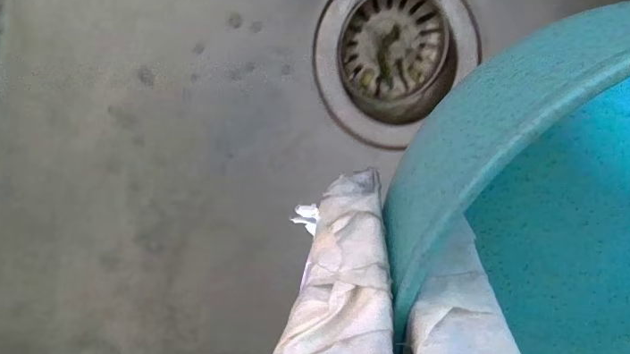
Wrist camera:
- Depth of the drain strainer from the viewer? (in centimetres)
- 38.0 centimetres
- Range to pixel 80,81? (in centimetres)
- 32.8 centimetres
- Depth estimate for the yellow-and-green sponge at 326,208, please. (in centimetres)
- Not in this picture
- Camera-to-pixel 29,345 range? (in centimetres)
- 33.0 centimetres
